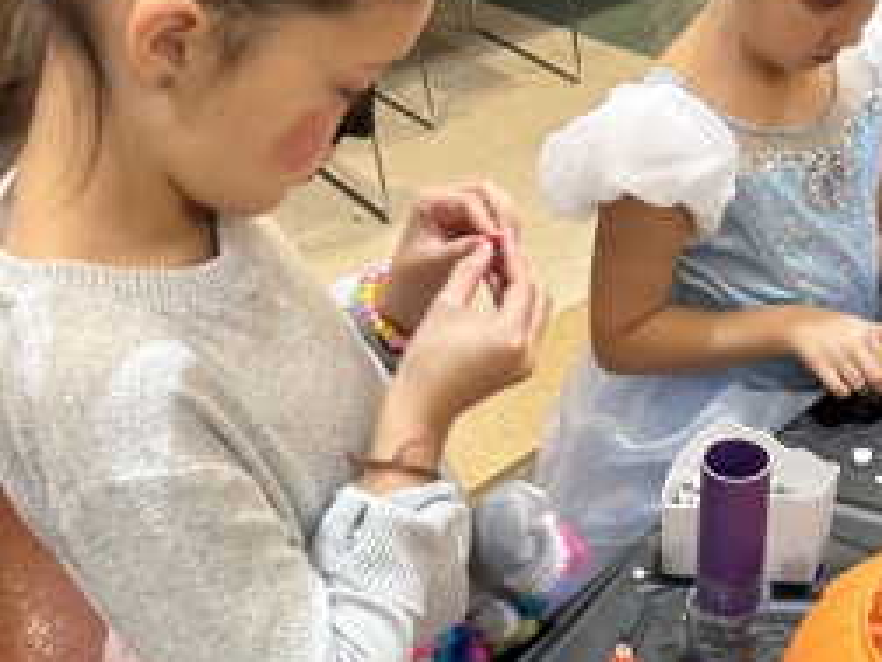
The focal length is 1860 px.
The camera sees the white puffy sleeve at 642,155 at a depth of 1.3 meters.
